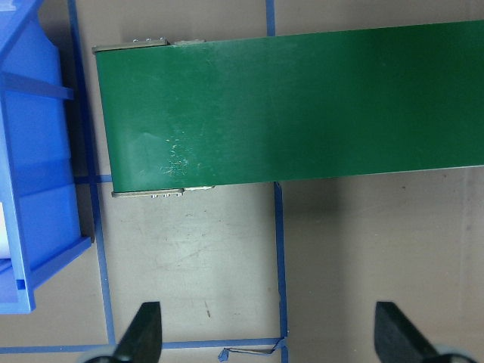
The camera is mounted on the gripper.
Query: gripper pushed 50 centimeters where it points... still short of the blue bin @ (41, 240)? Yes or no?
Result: No
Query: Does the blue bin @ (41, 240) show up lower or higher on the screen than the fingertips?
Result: Higher
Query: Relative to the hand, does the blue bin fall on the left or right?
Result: Left
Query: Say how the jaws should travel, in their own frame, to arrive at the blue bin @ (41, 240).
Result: Left 23.0 centimeters, down 2.8 centimeters, forward 21.0 centimeters
